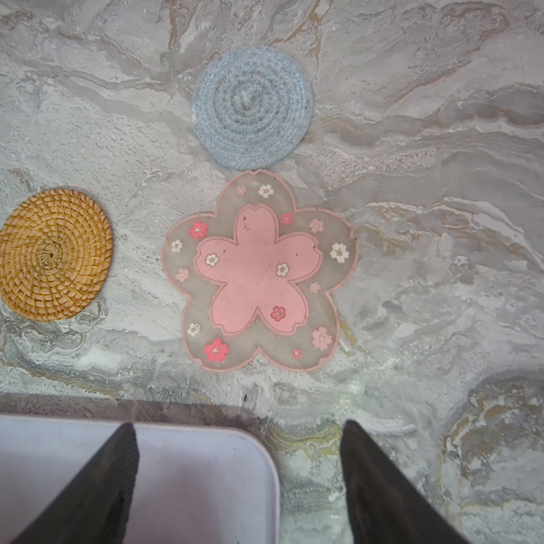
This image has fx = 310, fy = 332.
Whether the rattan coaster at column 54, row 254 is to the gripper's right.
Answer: No
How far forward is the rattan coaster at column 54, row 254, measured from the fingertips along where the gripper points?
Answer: Roughly 0.173 metres ahead of the tips.
